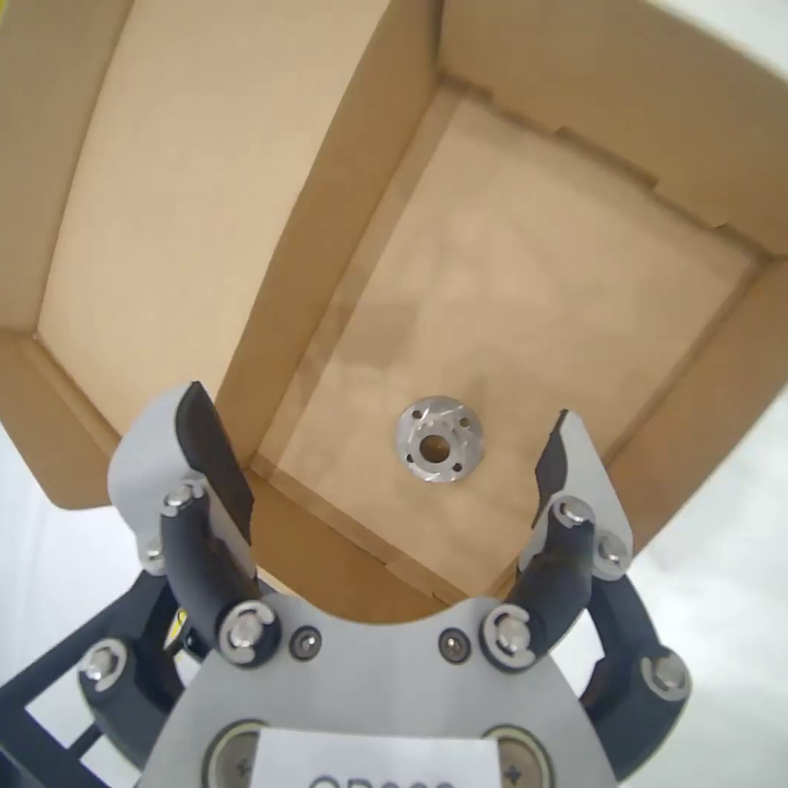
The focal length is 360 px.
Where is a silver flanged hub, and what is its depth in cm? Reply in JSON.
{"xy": [436, 433], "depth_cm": 22.9}
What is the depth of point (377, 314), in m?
0.236
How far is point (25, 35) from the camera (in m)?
0.178
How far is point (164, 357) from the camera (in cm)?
21.9
